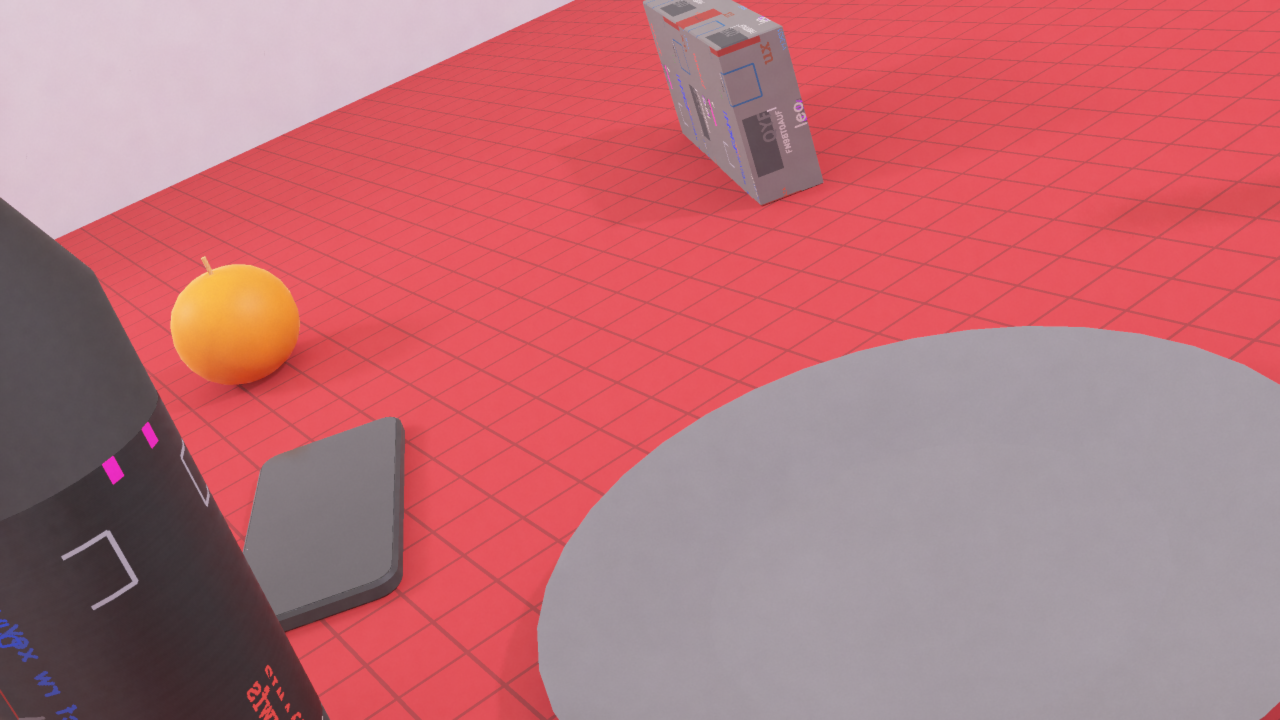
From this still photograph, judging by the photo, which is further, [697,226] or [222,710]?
[697,226]

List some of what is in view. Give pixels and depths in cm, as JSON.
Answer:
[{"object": "box", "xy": [736, 94], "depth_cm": 74.4}]

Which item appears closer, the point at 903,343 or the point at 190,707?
the point at 190,707

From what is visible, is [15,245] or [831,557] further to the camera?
[831,557]

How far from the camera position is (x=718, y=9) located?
808 millimetres

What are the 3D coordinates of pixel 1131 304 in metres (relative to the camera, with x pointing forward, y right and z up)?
(0.558, 0.197, 0.022)

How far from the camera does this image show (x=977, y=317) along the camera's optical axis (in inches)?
23.12

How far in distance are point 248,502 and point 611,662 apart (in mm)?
273

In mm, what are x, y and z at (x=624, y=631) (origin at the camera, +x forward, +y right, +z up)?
(449, -5, -88)

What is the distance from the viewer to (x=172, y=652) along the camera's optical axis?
0.358 m

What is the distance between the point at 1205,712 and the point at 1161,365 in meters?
0.167

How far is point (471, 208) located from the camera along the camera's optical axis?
930 millimetres

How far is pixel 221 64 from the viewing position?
4.124ft

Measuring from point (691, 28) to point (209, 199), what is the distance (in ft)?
1.798

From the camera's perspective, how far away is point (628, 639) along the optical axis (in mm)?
445

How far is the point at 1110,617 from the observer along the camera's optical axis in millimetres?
400

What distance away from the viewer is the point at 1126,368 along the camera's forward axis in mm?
487

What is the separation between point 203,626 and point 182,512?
31mm
